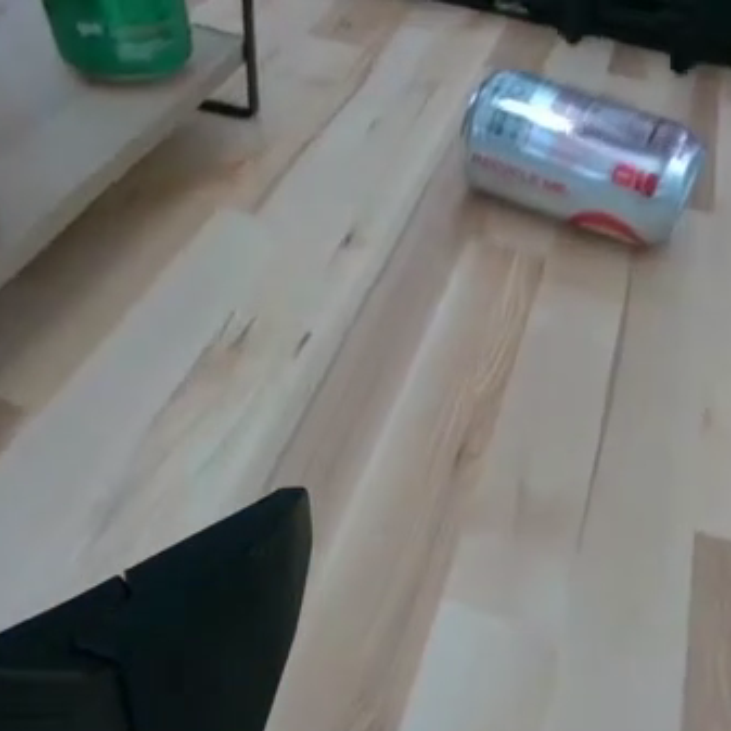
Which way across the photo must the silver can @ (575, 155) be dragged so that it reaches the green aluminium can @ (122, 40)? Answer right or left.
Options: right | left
left
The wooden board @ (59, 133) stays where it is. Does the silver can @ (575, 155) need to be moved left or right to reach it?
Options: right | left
left
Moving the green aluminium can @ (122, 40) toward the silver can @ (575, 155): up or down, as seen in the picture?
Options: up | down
down
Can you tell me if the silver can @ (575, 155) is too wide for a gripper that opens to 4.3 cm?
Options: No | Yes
Yes
